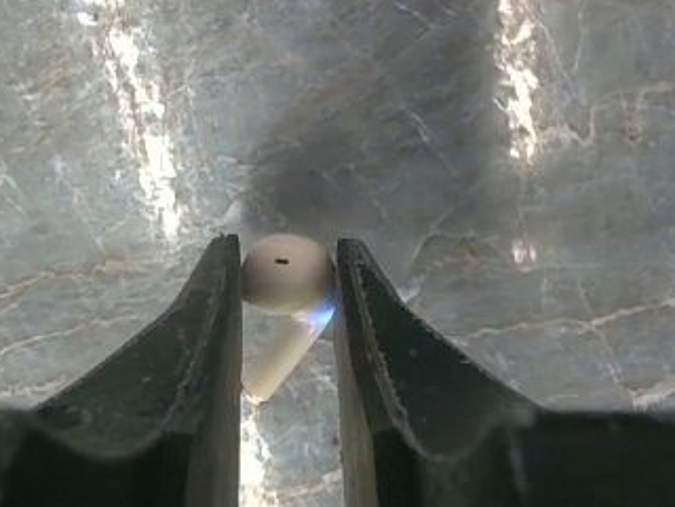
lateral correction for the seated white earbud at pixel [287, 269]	left: 0.1cm
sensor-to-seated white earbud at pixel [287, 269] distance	14.8cm
